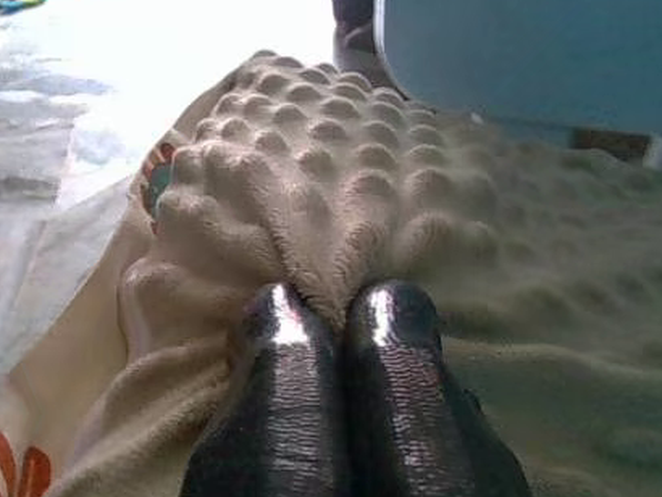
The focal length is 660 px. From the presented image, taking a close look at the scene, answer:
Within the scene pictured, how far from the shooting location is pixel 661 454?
0.324 feet

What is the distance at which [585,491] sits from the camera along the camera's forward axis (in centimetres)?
9.0

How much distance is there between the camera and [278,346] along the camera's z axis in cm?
7.5

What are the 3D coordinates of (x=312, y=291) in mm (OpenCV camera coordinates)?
(-3, 7, 103)

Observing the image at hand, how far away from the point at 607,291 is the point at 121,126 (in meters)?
1.17

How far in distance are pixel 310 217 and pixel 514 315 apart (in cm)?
4.1

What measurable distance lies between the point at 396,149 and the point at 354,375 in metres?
0.10

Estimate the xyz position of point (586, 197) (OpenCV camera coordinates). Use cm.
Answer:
(7.1, -1.4, 19.0)

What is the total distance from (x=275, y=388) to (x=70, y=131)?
1.22 meters

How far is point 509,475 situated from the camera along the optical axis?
63mm

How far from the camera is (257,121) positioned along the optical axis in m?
0.17

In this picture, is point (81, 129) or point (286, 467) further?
point (81, 129)

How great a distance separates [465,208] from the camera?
0.14 meters

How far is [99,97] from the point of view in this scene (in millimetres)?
1277

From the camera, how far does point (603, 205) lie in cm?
18.6

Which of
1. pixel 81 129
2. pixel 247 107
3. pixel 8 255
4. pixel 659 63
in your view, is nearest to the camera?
pixel 247 107

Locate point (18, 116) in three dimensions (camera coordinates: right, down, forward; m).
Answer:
(-0.577, -0.243, 1.195)

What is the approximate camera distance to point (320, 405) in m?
0.07

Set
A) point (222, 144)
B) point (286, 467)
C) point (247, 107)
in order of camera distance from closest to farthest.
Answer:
point (286, 467), point (222, 144), point (247, 107)

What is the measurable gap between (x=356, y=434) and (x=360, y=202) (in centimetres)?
6.6

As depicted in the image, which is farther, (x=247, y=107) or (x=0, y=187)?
(x=0, y=187)

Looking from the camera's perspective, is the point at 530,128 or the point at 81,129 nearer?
the point at 530,128

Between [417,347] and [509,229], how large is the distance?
0.265 feet
